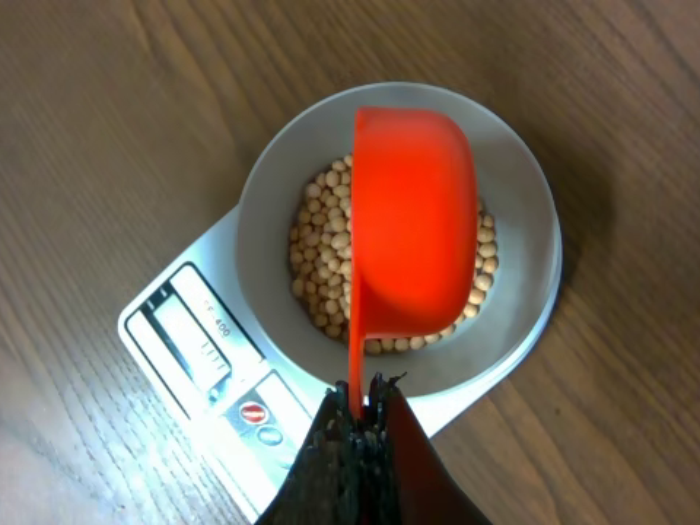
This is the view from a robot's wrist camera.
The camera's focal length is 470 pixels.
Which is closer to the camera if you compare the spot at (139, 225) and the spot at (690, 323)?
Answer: the spot at (690, 323)
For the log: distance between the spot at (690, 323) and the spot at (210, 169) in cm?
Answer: 26.9 centimeters
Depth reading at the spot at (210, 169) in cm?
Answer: 27.6 centimeters
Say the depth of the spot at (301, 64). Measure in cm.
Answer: 27.5 centimeters
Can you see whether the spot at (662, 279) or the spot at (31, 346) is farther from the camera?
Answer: the spot at (31, 346)
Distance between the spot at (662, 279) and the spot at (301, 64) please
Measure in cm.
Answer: 22.8 centimeters
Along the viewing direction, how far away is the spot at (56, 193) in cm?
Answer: 28.8 centimeters
